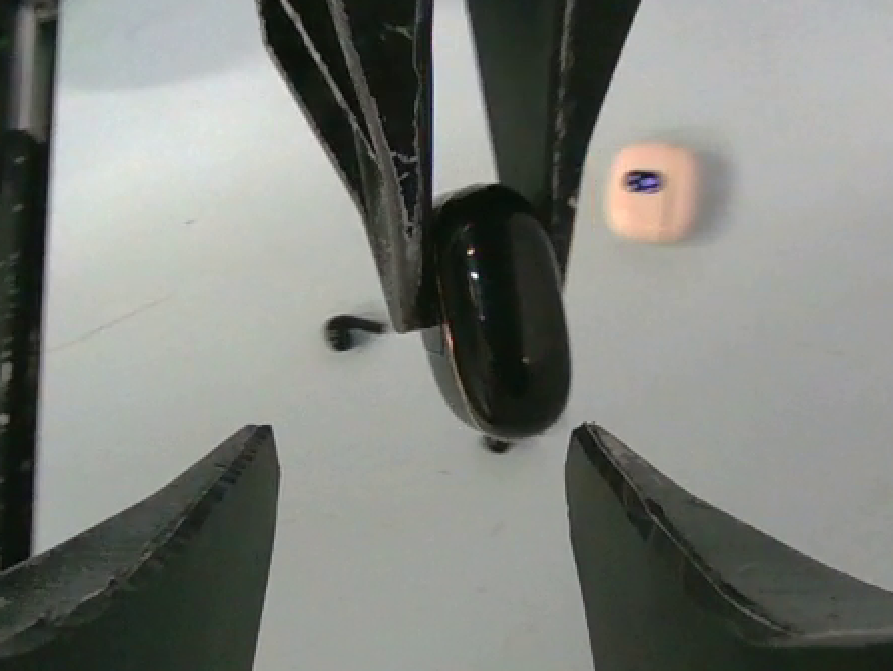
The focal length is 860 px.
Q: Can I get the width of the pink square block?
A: 46 millimeters
